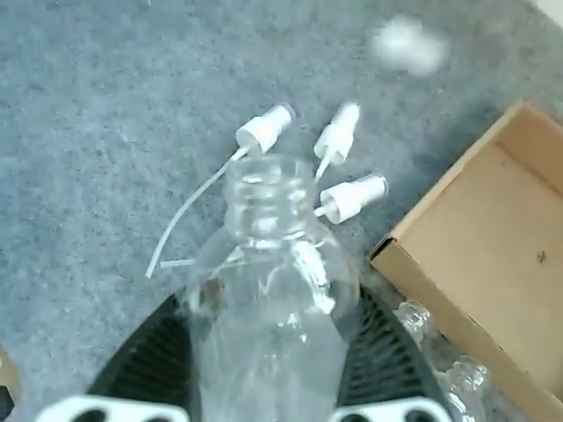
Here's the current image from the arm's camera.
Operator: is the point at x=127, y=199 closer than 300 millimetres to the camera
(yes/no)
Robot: yes
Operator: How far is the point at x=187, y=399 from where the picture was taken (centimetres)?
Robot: The point at x=187, y=399 lies at roughly 8.6 centimetres from the camera.
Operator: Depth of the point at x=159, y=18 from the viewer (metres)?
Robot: The distance between the lens and the point at x=159, y=18 is 0.312 metres.
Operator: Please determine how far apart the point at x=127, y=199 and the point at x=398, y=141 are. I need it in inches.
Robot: Measured in 3D, the distance from the point at x=127, y=199 to the point at x=398, y=141 is 7.6 inches.
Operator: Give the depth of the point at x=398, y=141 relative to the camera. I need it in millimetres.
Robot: The point at x=398, y=141 is at a depth of 293 millimetres.
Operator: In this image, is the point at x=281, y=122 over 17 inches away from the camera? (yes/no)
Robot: no
